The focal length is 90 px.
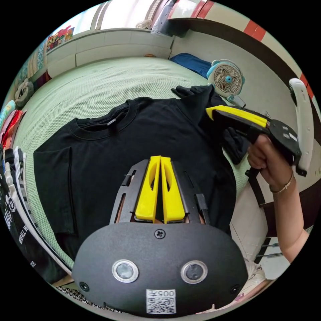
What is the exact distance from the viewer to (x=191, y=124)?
0.298 meters

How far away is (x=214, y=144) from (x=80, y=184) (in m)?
0.407

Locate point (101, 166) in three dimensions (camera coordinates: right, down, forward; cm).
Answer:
(-14.4, 0.7, 19.7)

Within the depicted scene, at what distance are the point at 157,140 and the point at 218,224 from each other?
0.303 meters

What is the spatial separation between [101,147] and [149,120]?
0.533 ft

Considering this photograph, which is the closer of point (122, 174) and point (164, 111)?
point (122, 174)

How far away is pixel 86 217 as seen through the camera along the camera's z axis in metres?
0.148

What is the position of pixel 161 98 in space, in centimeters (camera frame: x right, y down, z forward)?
(-0.4, -26.9, 33.8)

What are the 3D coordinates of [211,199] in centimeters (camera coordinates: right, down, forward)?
(13.7, 9.8, 22.7)

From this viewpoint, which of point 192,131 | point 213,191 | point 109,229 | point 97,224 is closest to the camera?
point 109,229

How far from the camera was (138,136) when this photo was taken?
9.69 inches

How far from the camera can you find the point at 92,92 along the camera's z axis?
0.282m

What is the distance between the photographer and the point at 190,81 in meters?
0.541

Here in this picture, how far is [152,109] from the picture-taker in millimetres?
299

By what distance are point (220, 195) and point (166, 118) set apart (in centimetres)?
29.5

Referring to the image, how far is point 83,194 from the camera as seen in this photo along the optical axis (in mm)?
162

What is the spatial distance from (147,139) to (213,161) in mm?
212

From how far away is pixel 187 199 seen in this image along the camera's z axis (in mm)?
74

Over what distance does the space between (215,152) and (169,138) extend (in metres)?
0.158

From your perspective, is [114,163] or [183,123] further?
[183,123]

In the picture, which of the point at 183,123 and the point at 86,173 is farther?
the point at 183,123

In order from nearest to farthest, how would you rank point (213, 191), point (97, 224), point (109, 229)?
1. point (109, 229)
2. point (97, 224)
3. point (213, 191)

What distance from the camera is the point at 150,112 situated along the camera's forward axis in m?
0.292
